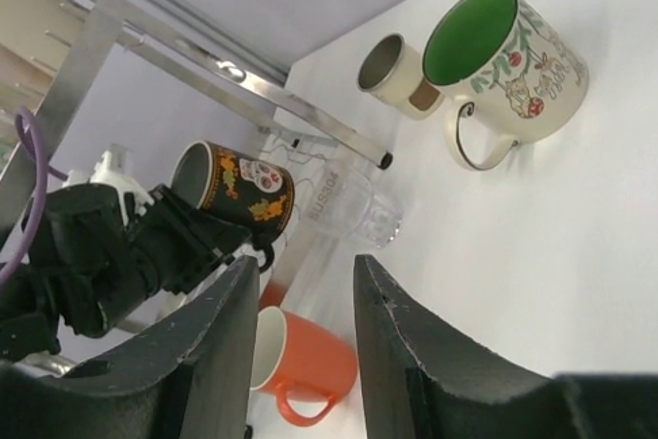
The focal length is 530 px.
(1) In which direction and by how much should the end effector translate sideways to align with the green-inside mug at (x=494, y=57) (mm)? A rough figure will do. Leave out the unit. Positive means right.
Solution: 144
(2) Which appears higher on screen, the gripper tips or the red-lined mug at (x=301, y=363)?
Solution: The gripper tips
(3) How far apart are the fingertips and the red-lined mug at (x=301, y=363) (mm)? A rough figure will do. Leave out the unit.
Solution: 374
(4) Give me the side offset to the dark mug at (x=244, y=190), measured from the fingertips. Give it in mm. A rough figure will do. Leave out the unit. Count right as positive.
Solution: -74
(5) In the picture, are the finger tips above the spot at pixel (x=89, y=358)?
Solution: Yes
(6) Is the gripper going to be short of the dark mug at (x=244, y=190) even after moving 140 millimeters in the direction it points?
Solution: Yes
